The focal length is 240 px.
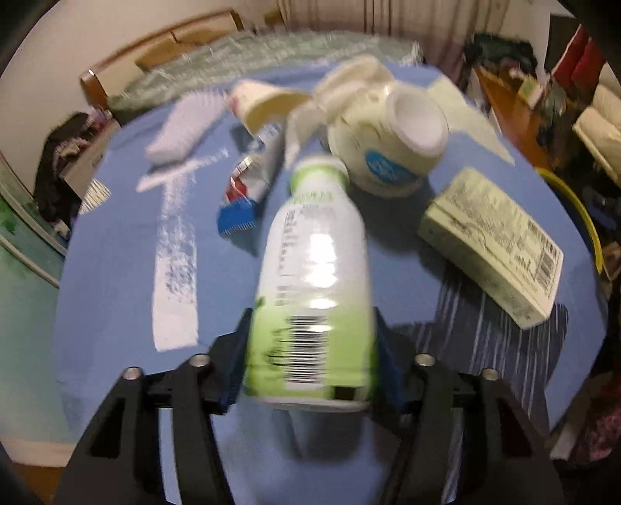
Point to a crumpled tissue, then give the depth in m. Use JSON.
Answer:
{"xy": [338, 86], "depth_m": 0.148}

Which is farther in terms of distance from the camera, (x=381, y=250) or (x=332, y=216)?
(x=381, y=250)

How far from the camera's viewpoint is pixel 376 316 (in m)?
0.096

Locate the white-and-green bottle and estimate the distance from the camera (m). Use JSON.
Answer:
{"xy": [314, 288], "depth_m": 0.090}

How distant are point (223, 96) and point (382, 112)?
0.886 feet

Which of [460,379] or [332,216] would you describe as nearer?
[460,379]

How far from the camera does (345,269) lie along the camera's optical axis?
9.5 centimetres

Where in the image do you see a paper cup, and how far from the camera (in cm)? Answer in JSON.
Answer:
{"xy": [264, 103], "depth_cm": 18.6}

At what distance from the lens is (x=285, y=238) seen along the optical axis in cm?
10.7

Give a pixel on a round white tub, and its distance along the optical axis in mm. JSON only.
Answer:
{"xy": [388, 144], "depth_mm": 134}

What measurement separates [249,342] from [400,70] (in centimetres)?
47.8

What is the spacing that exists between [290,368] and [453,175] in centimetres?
22.1

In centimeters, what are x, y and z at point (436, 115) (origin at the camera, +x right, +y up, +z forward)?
(9.1, 10.0, 13.0)

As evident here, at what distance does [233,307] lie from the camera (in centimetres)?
14.4

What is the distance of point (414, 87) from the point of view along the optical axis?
0.408 ft

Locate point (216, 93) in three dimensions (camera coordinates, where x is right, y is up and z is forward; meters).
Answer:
(-0.137, 0.243, 0.277)

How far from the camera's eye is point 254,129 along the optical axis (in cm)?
19.9

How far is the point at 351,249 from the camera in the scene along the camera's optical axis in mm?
102

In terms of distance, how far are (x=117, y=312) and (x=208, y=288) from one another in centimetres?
9.1

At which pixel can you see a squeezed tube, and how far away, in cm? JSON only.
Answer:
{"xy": [252, 175], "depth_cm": 17.9}

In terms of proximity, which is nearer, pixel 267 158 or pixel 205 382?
pixel 205 382

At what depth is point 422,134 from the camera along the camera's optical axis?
128 millimetres

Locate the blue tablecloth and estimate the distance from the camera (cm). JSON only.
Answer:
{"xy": [117, 272], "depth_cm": 16.4}
